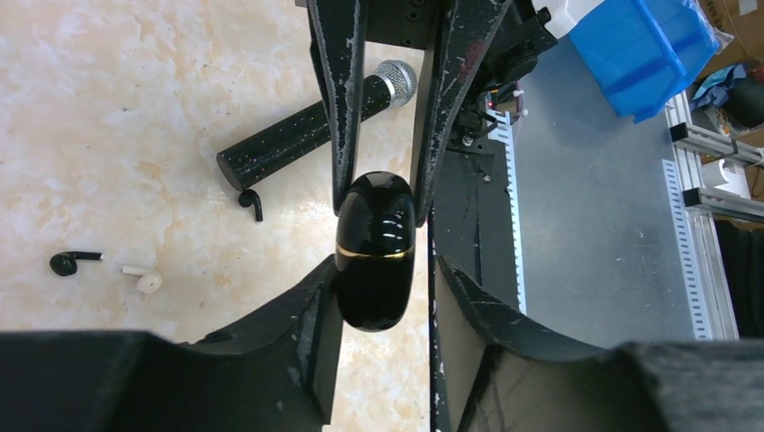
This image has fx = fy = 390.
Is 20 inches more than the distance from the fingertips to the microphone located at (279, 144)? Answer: Yes
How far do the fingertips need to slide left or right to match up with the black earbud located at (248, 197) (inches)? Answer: Left 5.0 inches
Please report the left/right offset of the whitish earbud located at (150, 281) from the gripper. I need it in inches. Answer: Left 7.4 inches
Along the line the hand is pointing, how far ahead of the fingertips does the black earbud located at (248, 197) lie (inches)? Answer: 6.3 inches
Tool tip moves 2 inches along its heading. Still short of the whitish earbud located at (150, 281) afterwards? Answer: Yes
